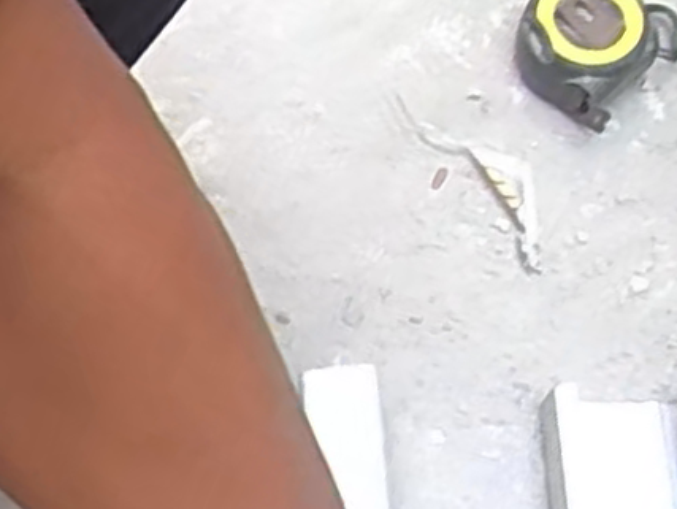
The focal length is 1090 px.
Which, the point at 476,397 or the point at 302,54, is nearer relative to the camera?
the point at 476,397

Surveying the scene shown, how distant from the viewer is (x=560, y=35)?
590 millimetres

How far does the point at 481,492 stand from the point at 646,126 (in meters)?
0.234

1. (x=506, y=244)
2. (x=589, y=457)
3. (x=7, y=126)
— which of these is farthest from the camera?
(x=506, y=244)

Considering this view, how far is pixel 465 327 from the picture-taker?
1.876 ft

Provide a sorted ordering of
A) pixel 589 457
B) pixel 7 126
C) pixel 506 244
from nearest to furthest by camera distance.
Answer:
pixel 7 126, pixel 589 457, pixel 506 244

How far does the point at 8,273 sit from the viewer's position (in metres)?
0.226

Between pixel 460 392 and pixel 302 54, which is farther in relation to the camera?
pixel 302 54

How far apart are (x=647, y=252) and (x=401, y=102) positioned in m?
0.160

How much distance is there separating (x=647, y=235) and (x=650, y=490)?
0.144 metres

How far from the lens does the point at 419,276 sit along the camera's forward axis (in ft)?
1.904

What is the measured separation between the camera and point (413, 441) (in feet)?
1.802

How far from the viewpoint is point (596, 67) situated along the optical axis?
589 mm

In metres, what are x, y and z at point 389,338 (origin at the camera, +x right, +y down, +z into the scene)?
(0.027, 0.044, 0.573)

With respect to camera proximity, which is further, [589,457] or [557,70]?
[557,70]

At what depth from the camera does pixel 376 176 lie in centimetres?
60.0

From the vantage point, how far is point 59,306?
0.231 meters

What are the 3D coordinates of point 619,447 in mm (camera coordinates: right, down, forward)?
(140, 96, 539)

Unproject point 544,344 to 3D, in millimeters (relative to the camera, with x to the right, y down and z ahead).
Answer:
(108, 47, 567)

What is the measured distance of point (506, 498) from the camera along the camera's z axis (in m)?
0.531

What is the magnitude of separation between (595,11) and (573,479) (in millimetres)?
252

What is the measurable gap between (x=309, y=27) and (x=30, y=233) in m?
0.439

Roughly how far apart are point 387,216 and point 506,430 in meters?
0.132
